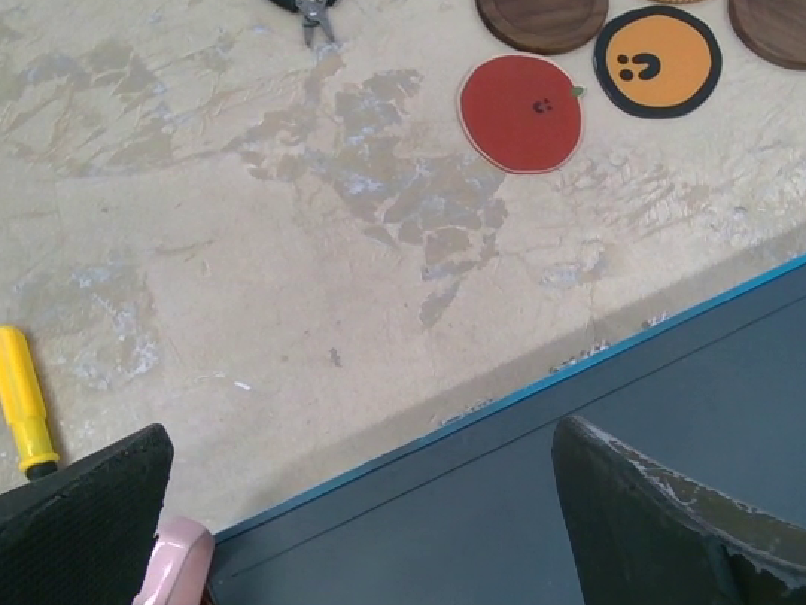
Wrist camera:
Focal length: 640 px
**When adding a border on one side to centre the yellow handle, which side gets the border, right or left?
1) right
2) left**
2) left

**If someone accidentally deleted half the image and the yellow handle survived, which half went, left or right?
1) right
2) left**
1) right

